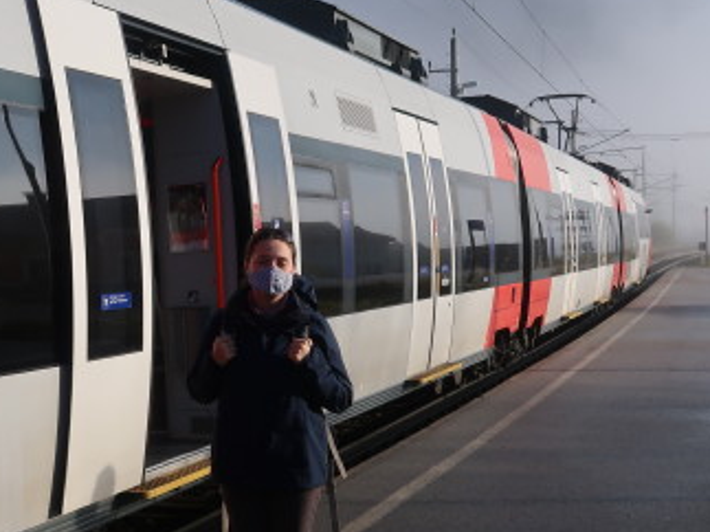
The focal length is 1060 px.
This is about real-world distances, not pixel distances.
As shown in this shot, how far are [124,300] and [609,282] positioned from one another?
22.1 m

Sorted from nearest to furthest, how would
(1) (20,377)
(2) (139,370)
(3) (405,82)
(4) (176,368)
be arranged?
(1) (20,377), (2) (139,370), (4) (176,368), (3) (405,82)

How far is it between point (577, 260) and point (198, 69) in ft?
46.5

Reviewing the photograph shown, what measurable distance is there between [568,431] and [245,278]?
6560 millimetres

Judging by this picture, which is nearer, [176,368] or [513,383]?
[176,368]

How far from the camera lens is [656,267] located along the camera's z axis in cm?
7161

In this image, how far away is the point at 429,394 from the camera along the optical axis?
1262cm

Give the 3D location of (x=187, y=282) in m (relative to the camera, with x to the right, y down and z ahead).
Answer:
(-1.13, 0.11, 7.12)

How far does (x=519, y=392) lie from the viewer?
12.7 metres

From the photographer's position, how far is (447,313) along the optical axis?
35.8ft

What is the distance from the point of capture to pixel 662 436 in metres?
9.76

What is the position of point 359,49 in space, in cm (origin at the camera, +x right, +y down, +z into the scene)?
(4, -210, 1034)

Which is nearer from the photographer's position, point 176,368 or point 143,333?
point 143,333

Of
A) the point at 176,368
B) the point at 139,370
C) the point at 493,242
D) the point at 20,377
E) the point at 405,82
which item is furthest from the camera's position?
the point at 493,242

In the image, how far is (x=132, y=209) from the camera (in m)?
5.22

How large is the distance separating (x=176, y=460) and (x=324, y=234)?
2447 millimetres

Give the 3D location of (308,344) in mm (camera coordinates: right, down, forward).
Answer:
(-172, 288, 3918)

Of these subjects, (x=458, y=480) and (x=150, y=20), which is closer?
(x=150, y=20)

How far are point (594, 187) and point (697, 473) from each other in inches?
623

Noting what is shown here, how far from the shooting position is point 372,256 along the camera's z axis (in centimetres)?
893

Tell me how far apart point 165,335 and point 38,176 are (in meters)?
2.75

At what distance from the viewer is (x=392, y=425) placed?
10045mm

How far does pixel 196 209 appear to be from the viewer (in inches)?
274
